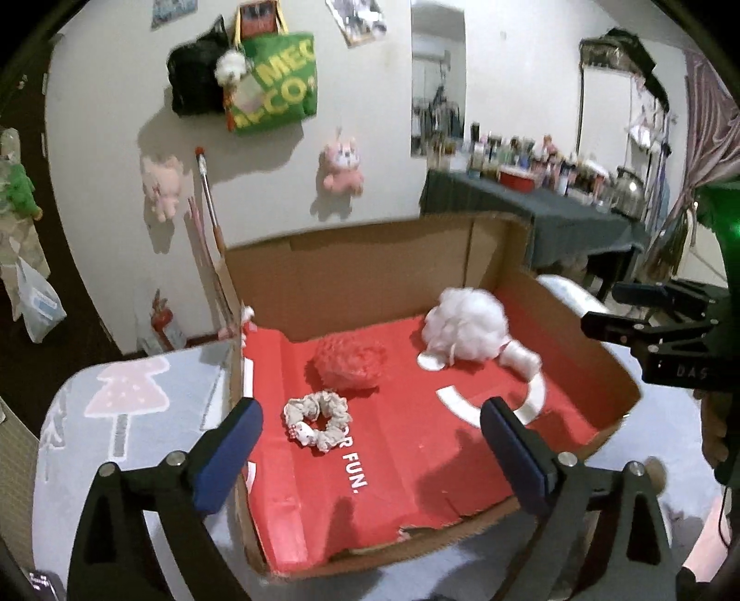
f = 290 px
Question: What's the z-distance of the surface at [306, 406] from the camera? Round it.
Answer: ~23 centimeters

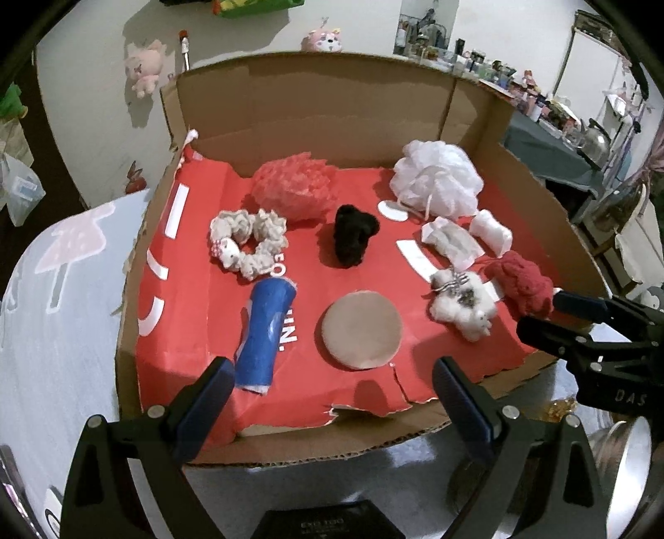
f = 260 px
Question: What's the z-distance of the surface at [274, 218] from the camera? Round it.
Answer: ~17 centimeters

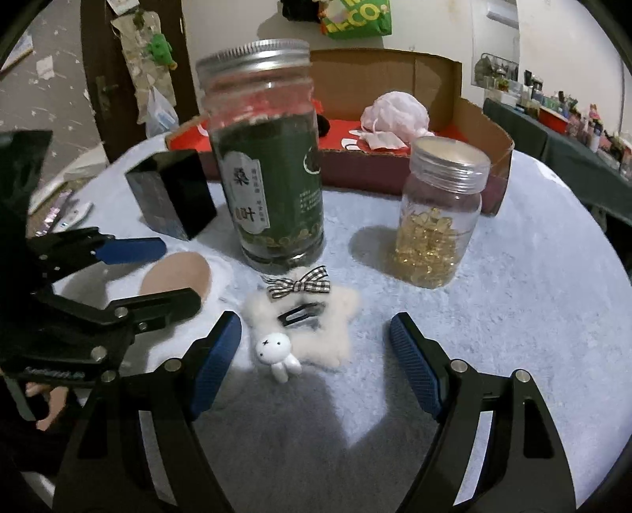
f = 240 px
Question: What's the z-distance of the surface at [379, 273] from the camera? Round it.
Answer: ~14 centimeters

